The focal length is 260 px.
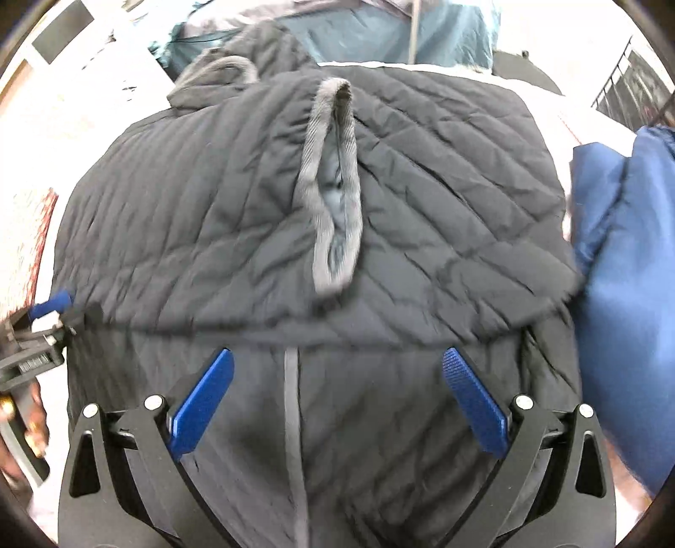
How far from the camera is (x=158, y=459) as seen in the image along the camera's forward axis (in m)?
0.041

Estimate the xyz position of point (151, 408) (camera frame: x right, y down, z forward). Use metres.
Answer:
(-0.059, 0.044, 0.059)

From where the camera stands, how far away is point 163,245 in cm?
17.4

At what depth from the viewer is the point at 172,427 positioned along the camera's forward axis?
0.188ft

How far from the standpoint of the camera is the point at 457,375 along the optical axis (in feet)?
0.313

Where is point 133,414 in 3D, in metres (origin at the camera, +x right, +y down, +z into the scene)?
(-0.064, 0.045, 0.054)

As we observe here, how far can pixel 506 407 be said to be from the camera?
0.063 m

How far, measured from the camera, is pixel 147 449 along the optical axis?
43 millimetres

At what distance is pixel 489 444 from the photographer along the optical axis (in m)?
0.062

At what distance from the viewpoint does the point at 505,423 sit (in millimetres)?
58

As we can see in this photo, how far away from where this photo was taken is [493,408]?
2.55 inches
